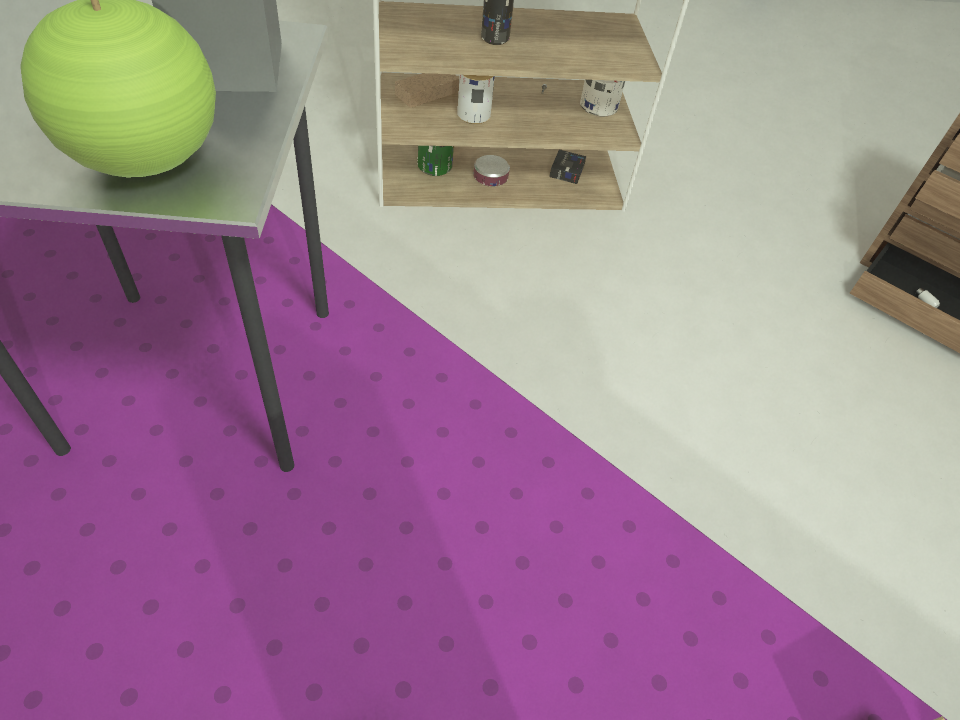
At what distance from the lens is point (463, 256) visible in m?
1.57

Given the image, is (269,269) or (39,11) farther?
(269,269)

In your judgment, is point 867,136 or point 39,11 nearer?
point 39,11

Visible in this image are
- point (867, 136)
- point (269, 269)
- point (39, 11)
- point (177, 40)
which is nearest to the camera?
point (177, 40)

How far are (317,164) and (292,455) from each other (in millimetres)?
1411

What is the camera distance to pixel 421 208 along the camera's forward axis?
5.455 ft

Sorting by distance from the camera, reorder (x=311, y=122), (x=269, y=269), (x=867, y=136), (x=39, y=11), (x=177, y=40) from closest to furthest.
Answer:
(x=177, y=40) < (x=39, y=11) < (x=269, y=269) < (x=311, y=122) < (x=867, y=136)

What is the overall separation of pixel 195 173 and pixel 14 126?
8.4cm

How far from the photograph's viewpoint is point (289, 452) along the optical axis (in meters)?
0.43

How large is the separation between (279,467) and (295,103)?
222 mm

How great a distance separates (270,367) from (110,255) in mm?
198

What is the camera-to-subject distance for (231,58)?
32.2 centimetres

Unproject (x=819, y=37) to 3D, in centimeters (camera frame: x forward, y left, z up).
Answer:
(238.2, -112.1, 106.5)

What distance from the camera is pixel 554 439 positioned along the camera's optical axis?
1.569 ft

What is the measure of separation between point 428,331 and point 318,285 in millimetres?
85

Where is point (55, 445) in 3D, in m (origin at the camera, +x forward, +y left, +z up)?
(0.432, 0.254, -0.051)

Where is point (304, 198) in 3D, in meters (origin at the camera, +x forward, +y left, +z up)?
(0.444, 0.108, 0.099)

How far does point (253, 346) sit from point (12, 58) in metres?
0.17

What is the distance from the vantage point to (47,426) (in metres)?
0.42

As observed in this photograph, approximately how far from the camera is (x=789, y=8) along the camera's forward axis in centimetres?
250.3

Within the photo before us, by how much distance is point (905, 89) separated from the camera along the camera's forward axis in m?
2.21

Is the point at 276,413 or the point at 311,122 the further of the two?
the point at 311,122

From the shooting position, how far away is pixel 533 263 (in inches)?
62.10
